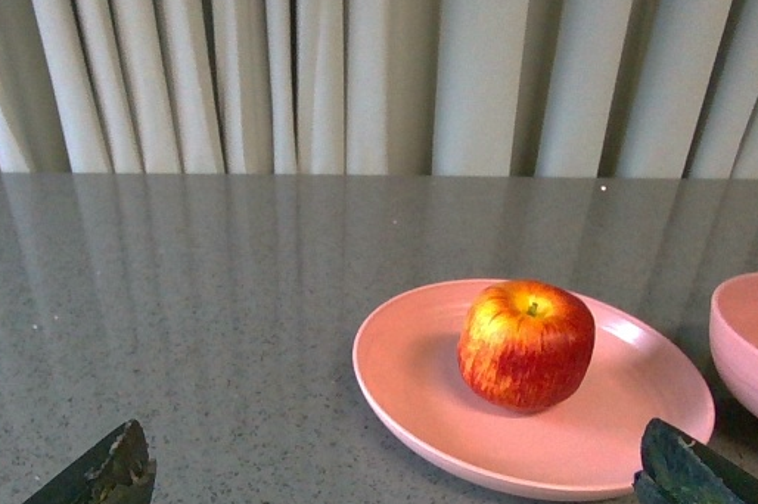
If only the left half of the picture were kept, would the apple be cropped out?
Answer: Yes
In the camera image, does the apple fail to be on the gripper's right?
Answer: No
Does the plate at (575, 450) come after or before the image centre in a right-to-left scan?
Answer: Before
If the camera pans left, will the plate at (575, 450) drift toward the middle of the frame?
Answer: No
